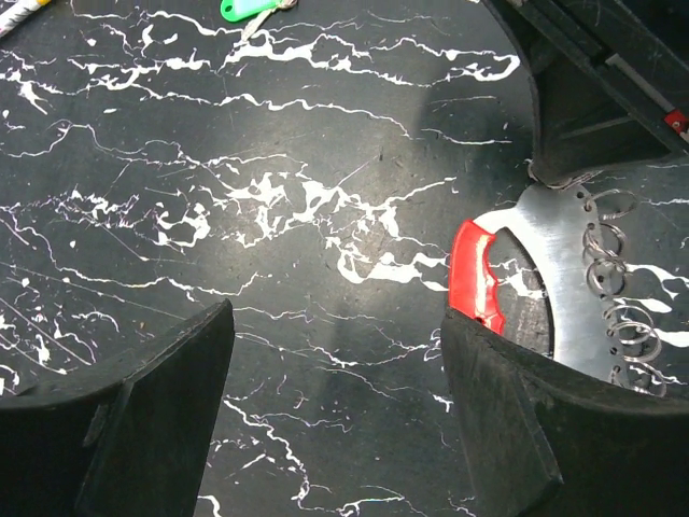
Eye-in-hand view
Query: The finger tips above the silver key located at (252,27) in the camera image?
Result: No.
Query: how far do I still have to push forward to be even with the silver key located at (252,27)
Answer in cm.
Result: Approximately 23 cm.
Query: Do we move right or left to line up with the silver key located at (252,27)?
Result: Should be left.
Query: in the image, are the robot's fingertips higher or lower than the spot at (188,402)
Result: In the image, the robot's fingertips appear higher than the spot at (188,402).
